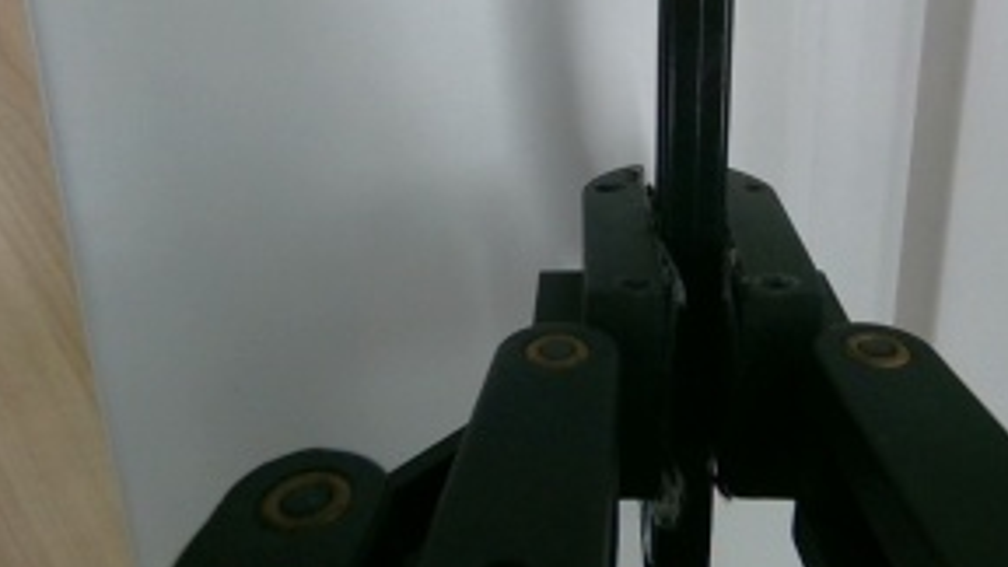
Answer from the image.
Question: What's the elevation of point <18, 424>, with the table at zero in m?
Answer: 0.000 m

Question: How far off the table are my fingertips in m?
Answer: 0.122 m

